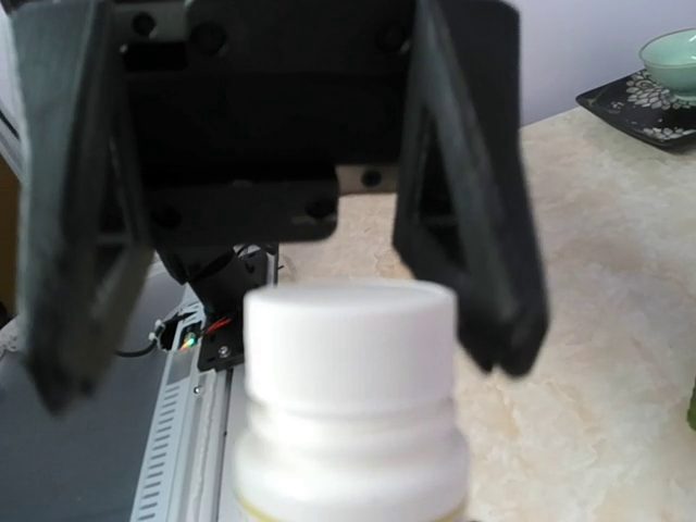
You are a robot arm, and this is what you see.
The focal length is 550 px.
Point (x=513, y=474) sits 34.1 cm from the camera.
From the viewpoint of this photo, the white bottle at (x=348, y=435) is 5.9 cm away.
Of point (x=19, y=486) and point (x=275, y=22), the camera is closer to point (x=275, y=22).
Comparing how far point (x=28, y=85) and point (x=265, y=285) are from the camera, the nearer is point (x=28, y=85).
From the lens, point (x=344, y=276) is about 60.3 cm away.
